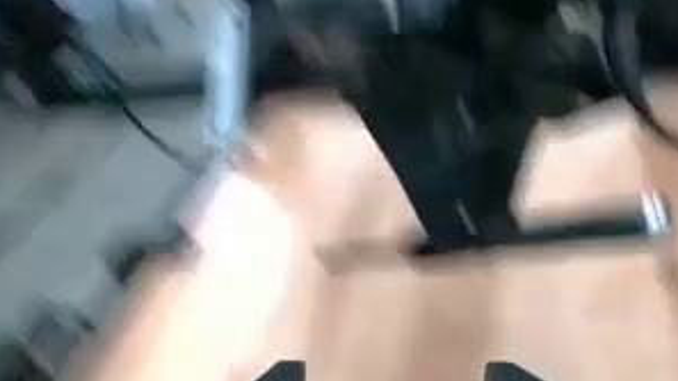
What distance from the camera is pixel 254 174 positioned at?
60.5cm

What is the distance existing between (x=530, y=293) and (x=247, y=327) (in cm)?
16.4

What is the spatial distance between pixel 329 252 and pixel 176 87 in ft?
1.13

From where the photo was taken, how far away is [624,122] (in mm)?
574

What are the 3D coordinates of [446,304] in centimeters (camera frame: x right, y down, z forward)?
(6.1, 6.5, 41.8)

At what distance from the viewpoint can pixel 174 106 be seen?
754 millimetres

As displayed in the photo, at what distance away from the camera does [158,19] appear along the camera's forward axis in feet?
11.73

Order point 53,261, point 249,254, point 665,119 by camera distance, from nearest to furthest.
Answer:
point 249,254 → point 665,119 → point 53,261

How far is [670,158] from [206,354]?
340 millimetres

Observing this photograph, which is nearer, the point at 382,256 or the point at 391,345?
the point at 391,345

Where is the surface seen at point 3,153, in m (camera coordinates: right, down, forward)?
(-1.219, -0.129, 2.705)

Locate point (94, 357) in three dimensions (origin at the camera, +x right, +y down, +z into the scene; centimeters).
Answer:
(-14.4, 9.8, 42.8)

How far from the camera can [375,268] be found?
462 millimetres

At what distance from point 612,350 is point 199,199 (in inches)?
13.25

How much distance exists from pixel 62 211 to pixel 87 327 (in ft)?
6.21

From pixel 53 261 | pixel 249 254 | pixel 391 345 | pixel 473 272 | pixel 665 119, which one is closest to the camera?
pixel 391 345

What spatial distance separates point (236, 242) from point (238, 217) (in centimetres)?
3.4

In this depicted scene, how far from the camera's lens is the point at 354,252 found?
0.48 metres

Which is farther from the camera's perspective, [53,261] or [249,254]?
[53,261]

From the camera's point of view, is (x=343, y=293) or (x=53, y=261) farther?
(x=53, y=261)

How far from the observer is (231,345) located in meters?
0.42

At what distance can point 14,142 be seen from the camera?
9.177ft

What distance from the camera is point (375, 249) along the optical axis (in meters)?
0.48
